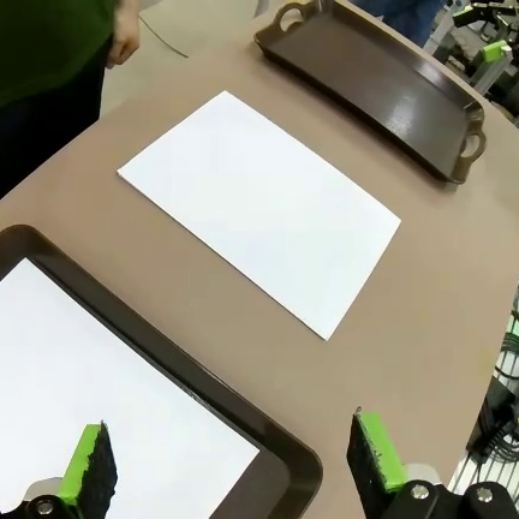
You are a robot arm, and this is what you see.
The estimate for the length of the sheet is 29.8 cm.
In this image, the depth of the sheet is roughly 49.6 cm.
